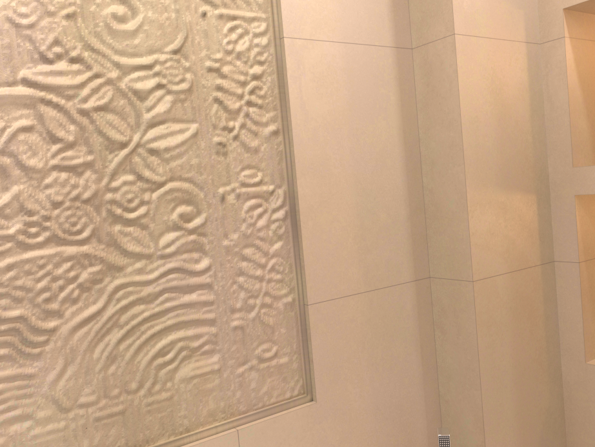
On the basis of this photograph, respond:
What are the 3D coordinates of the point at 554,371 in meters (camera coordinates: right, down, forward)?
(0.76, 0.44, 1.69)

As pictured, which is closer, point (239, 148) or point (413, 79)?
point (239, 148)

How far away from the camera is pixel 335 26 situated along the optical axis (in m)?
1.43

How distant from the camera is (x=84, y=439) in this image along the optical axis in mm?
1122

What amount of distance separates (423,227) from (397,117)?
0.31 m

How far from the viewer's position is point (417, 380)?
5.21 feet

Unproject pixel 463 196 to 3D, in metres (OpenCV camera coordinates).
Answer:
(0.43, -0.07, 1.49)

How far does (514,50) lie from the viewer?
1593mm

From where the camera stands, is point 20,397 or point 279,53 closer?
point 20,397

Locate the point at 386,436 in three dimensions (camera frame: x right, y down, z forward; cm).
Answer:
(24, 57, 152)

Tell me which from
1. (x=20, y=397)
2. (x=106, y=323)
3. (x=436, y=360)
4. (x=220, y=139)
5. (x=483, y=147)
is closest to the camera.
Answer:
(x=20, y=397)

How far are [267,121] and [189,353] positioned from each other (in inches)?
21.9

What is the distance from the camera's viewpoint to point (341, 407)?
4.73 feet

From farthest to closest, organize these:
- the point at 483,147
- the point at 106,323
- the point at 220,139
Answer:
the point at 483,147, the point at 220,139, the point at 106,323

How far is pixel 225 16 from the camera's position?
129cm

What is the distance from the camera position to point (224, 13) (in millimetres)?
1289

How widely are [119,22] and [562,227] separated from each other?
131cm

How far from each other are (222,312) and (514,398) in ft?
2.88

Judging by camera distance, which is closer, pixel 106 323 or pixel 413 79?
pixel 106 323

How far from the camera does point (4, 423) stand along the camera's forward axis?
1.04 m

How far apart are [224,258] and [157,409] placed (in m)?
0.35

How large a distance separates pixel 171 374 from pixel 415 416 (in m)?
0.73

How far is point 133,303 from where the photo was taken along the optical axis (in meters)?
1.18
